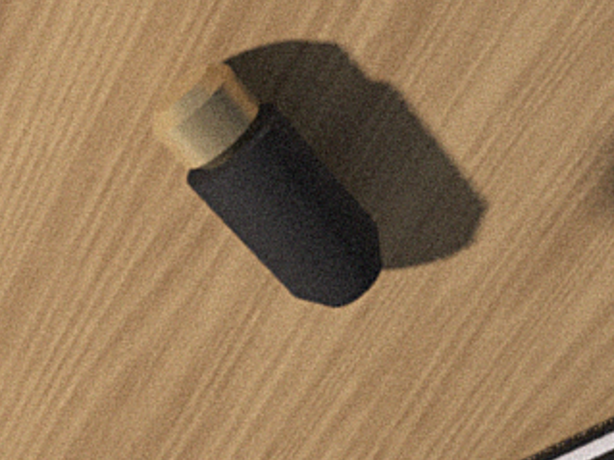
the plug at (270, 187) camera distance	17.3 cm.
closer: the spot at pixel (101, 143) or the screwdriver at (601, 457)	The spot at pixel (101, 143).
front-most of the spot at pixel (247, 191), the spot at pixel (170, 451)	The spot at pixel (247, 191).
